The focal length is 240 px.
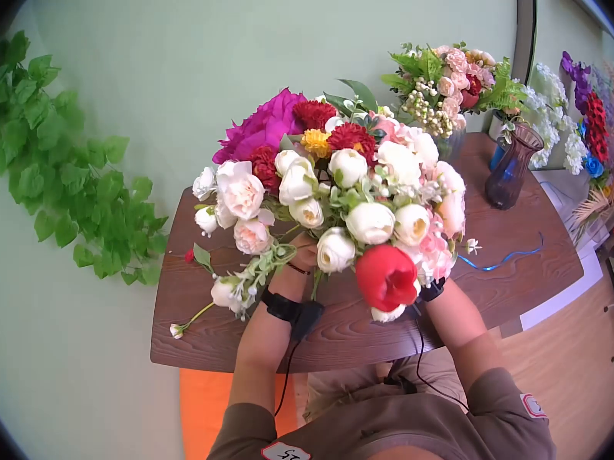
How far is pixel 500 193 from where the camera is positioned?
44.2cm

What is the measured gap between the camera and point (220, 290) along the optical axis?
0.603 feet

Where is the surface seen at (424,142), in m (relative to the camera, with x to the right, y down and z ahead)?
(0.097, -0.073, 0.169)

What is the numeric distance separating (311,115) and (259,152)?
5.7cm

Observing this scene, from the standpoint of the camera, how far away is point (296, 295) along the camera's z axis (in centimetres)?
37.0

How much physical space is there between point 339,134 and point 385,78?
0.892ft

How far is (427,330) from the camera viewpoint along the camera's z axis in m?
0.348

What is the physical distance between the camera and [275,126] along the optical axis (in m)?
0.205

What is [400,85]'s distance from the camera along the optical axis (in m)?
0.349

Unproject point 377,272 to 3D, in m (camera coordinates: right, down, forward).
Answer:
(0.038, 0.023, 0.122)

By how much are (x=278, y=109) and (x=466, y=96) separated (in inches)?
13.86

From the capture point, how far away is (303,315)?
373 millimetres

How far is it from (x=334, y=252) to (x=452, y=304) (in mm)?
265

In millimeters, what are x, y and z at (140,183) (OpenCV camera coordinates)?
(-515, -145, 590)

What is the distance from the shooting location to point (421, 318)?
33.6 centimetres

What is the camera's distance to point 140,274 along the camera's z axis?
0.644 metres
